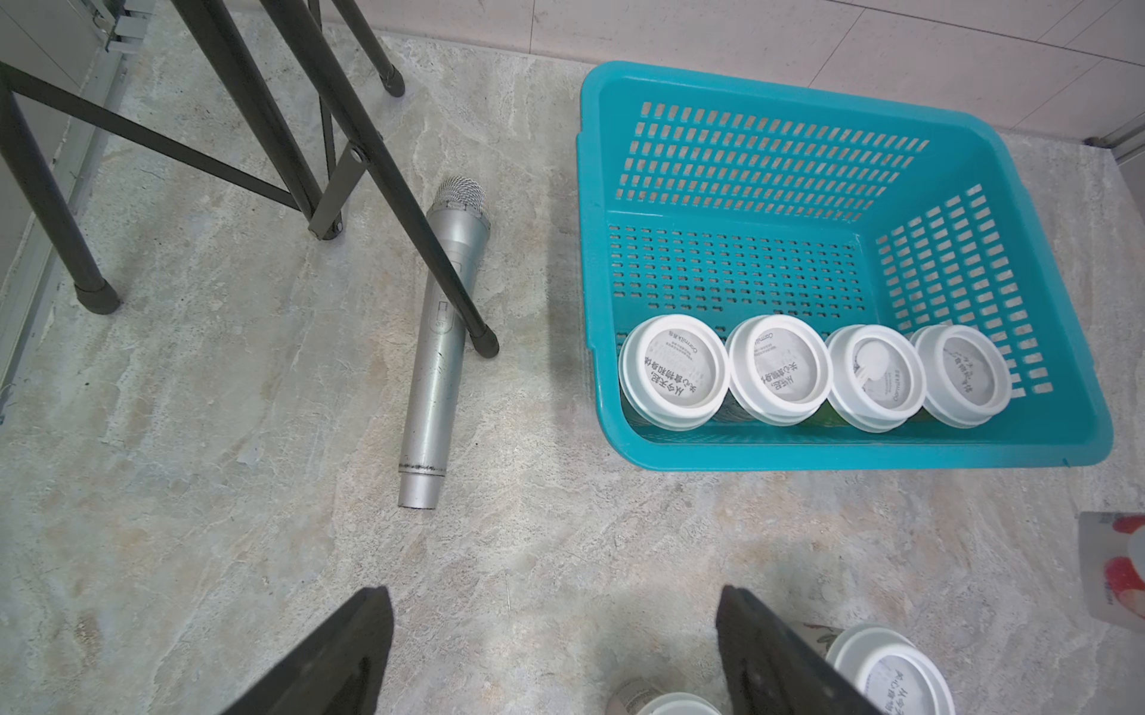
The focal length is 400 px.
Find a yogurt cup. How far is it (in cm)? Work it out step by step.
Pixel: (674, 356)
Edge pixels: (674, 314), (674, 430)
Size in pixels = 430 − 314 = 116 px
Real size ≈ 7.0 cm
Depth = focal length × real size / size in pixels = 400 × 7.0 / 116 = 24.1 cm
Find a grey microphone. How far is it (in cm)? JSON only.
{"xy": [459, 221], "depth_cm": 29.3}
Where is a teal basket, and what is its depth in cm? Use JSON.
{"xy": [836, 210], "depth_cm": 38.2}
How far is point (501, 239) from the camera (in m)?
0.344
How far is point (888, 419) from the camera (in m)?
0.263
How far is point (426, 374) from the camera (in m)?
0.273
